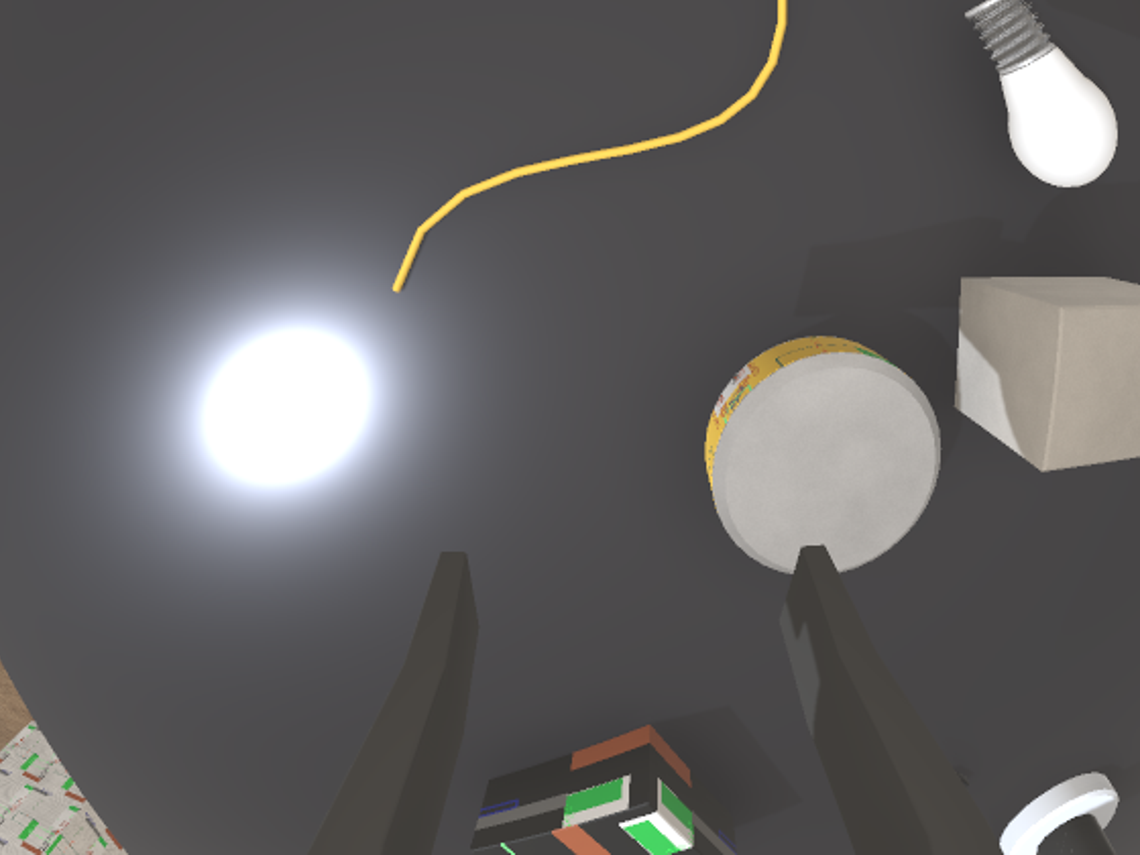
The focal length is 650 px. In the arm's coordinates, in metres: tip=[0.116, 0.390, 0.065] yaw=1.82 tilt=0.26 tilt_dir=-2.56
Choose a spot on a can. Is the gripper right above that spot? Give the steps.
Can: at (821, 452)
Where the gripper would land: (638, 403)
Offset right in the picture: about 0.063 m
Offset up in the picture: about -0.006 m
Picture right, in the arm's axes = (cos(yaw), sin(yaw)) = (cos(1.82), sin(1.82)) = (-0.247, 0.969)
Picture up, in the arm's axes = (-sin(yaw), cos(yaw)) = (-0.969, -0.247)
Move = offset right * picture right + offset up * picture up = 0.063 * (-0.247, 0.969) + (-0.006) * (-0.969, -0.247) = (-0.010, 0.063) m
Target = tip + move = (0.116, 0.390) + (-0.010, 0.063) = (0.106, 0.453) m
Length of the move = sqrt((-0.010)^2 + 0.063^2) = 0.064 m
Lined up (within 0.02 m)? 0.064 >= 0.02, so no
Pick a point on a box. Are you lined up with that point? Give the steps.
Box: at (605, 805)
Where the gripper would land: (638, 403)
Offset right in the picture: about -0.008 m
Offset up in the picture: about -0.177 m
Picture right, in the arm's axes = (cos(yaw), sin(yaw)) = (cos(1.82), sin(1.82)) = (-0.247, 0.969)
Picture up, in the arm's axes = (-sin(yaw), cos(yaw)) = (-0.969, -0.247)
Move = offset right * picture right + offset up * picture up = -0.008 * (-0.247, 0.969) + (-0.177) * (-0.969, -0.247) = (0.173, 0.036) m
Target = tip + move = (0.116, 0.390) + (0.173, 0.036) = (0.289, 0.426) m
Length of the move = sqrt(0.173^2 + 0.036^2) = 0.177 m
Lined up (within 0.02 m)? 0.177 >= 0.02, so no
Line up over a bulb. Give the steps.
Bulb: at (1047, 96)
Where the gripper would land: (638, 403)
Offset right in the picture: about 0.142 m
Offset up in the picture: about 0.121 m
Picture right, in the arm's axes = (cos(yaw), sin(yaw)) = (cos(1.82), sin(1.82)) = (-0.247, 0.969)
Picture up, in the arm's axes = (-sin(yaw), cos(yaw)) = (-0.969, -0.247)
Move = offset right * picture right + offset up * picture up = 0.142 * (-0.247, 0.969) + 0.121 * (-0.969, -0.247) = (-0.152, 0.108) m
Target = tip + move = (0.116, 0.390) + (-0.152, 0.108) = (-0.036, 0.498) m
Length of the move = sqrt((-0.152)^2 + 0.108^2) = 0.186 m
Lined up already (within 0.02 m)? 0.186 >= 0.02, so no
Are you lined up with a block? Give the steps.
Block: at (1081, 367)
Where the gripper would land: (638, 403)
Offset right in the picture: about 0.137 m
Offset up in the picture: about 0.034 m
Picture right, in the arm's axes = (cos(yaw), sin(yaw)) = (cos(1.82), sin(1.82)) = (-0.247, 0.969)
Picture up, in the arm's axes = (-sin(yaw), cos(yaw)) = (-0.969, -0.247)
Move = offset right * picture right + offset up * picture up = 0.137 * (-0.247, 0.969) + 0.034 * (-0.969, -0.247) = (-0.067, 0.124) m
Target = tip + move = (0.116, 0.390) + (-0.067, 0.124) = (0.049, 0.514) m
Length of the move = sqrt((-0.067)^2 + 0.124^2) = 0.141 m
Lined up (within 0.02 m)? 0.141 >= 0.02, so no
